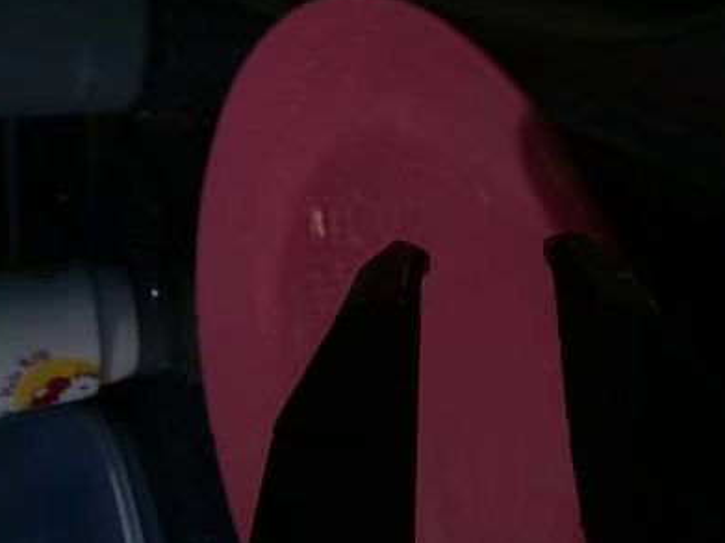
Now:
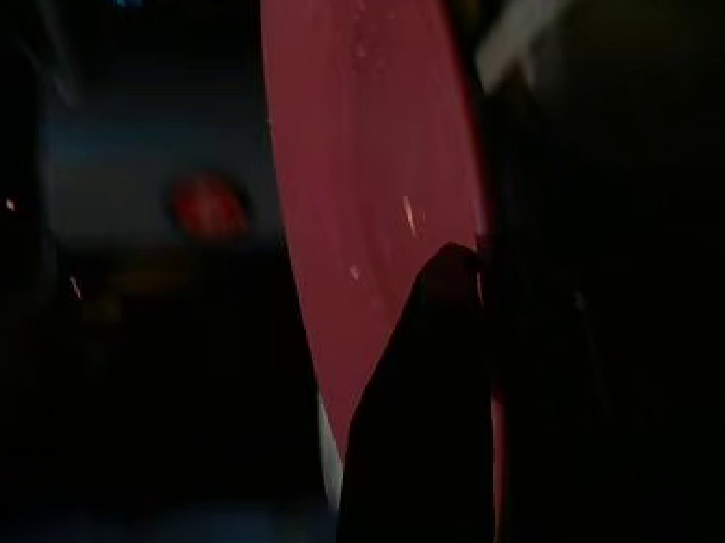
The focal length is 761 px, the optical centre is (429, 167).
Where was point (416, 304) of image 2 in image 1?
on the gripper
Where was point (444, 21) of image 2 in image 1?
moved
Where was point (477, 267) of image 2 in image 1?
on the gripper
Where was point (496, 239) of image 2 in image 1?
on the gripper
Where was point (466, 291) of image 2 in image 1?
on the gripper
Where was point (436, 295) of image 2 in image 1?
on the gripper
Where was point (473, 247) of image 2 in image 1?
on the gripper
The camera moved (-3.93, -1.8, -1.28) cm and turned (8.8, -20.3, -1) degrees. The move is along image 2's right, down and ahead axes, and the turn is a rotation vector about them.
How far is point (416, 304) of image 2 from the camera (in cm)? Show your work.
Match in image 1: it moves with the camera, so can't triangulate
Depth ≈ 9.1 cm
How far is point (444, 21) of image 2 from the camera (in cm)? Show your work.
Match in image 1: it moved, so can't triangulate
Depth ≈ 10.3 cm
